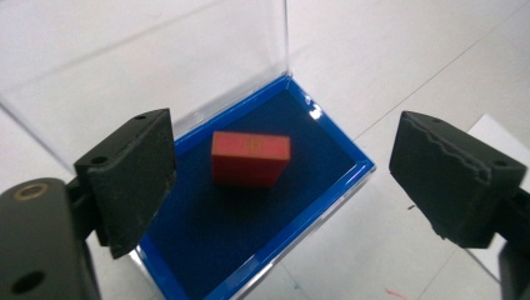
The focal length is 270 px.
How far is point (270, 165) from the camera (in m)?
0.12
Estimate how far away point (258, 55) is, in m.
0.21
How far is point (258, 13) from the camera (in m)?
0.23
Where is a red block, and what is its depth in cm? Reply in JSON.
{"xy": [250, 156], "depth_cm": 11.2}
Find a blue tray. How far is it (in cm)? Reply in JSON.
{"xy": [223, 229], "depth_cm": 13.8}
